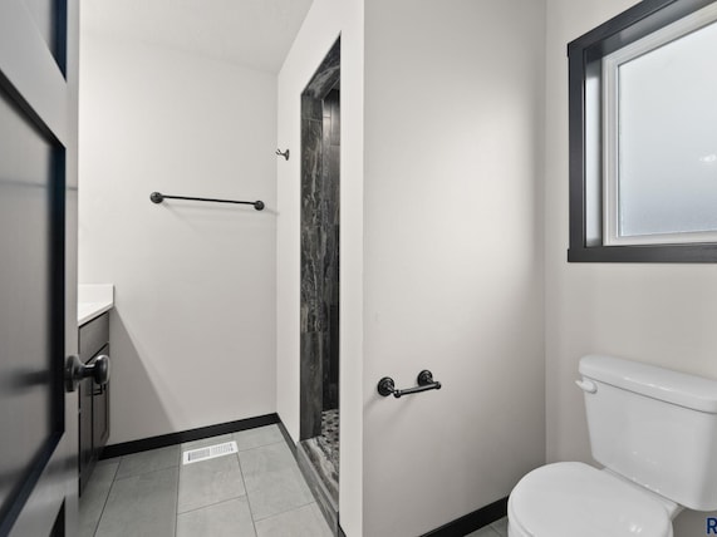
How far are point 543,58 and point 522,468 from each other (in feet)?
6.15

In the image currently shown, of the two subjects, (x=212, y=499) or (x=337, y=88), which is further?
(x=337, y=88)

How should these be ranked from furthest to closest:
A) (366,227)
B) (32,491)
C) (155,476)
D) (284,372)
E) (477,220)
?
(284,372) → (155,476) → (477,220) → (366,227) → (32,491)

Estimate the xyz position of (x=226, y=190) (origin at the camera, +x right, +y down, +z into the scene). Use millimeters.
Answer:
(-846, -503, 2309)

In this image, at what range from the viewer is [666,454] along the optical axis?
43.2 inches

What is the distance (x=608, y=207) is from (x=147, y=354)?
250 cm

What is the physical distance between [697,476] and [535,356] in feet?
2.19

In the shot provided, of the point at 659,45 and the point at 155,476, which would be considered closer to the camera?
the point at 659,45

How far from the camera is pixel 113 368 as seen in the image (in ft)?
6.82

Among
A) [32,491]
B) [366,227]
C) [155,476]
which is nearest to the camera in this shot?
[32,491]

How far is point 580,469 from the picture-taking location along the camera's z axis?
1.23 m

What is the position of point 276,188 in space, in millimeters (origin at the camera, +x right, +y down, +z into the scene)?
(-554, -541, 2443)

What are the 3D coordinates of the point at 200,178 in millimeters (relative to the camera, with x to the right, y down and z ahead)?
(-985, -559, 2242)

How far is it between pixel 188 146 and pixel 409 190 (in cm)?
159

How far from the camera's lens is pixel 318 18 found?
5.53 ft

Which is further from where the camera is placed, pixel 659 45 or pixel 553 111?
pixel 553 111

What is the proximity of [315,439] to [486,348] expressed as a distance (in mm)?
1142

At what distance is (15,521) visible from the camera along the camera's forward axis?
1.16 feet

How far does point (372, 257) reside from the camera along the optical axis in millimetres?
1267

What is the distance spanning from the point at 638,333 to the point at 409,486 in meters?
1.01

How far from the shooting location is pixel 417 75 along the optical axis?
1332 millimetres

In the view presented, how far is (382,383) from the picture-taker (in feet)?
4.17

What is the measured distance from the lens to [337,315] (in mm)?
2421
